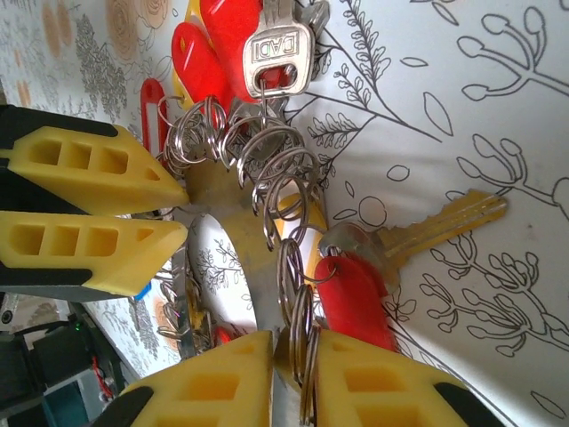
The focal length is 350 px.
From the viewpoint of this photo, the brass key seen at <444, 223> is 83 millimeters away.
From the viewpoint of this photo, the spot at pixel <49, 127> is 131 millimeters away.
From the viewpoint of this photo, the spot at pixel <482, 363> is 85 millimeters away.
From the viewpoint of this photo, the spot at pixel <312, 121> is 105 millimeters away.
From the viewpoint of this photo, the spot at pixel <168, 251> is 139 millimeters away.
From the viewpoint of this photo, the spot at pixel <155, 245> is 131 millimeters away.
